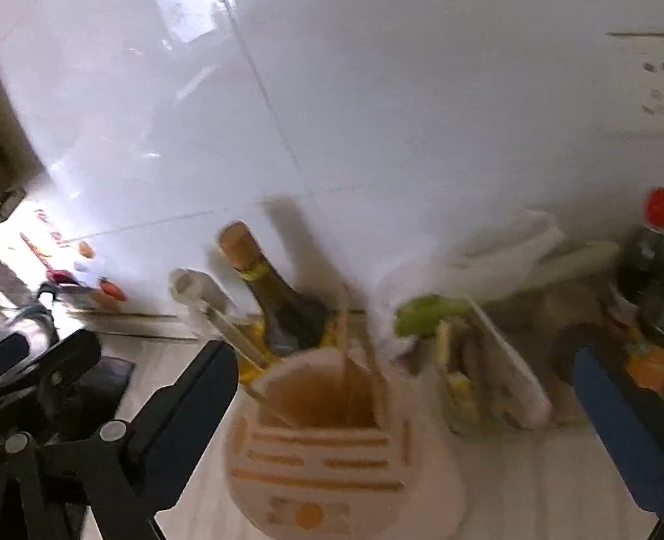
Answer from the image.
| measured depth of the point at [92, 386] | 25.3 in. |
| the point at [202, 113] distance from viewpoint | 12.8 in. |
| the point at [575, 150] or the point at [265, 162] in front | The point at [575, 150]. |
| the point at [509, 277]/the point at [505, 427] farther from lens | The point at [505, 427]. |
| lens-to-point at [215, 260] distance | 18.9 in. |
